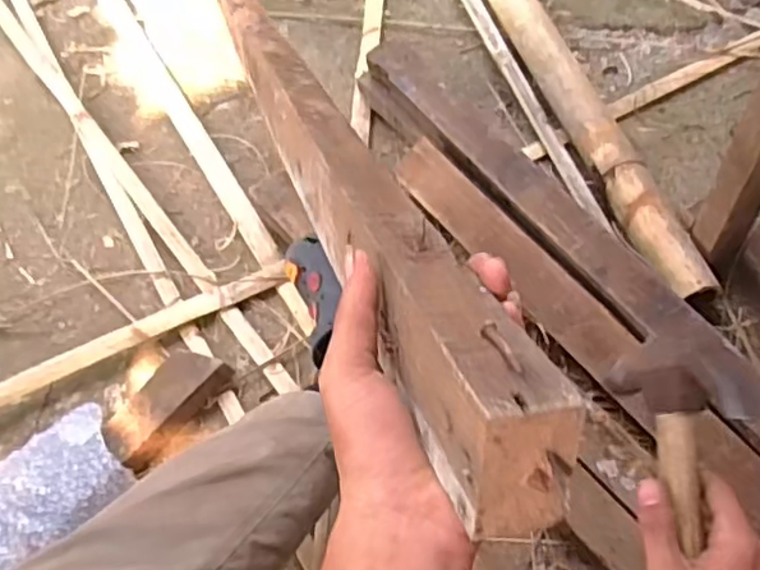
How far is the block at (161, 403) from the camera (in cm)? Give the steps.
Endpoints: (114, 456), (214, 357)
True size ≈ 16.5 cm
Size in the image = √((214 − 114)² + (456 − 357)²) = 141 px
Focal length ≈ 730 px
Distance = focal length × true size ÷ size in the image = 730 × 16.5 ÷ 141 = 85.4 cm
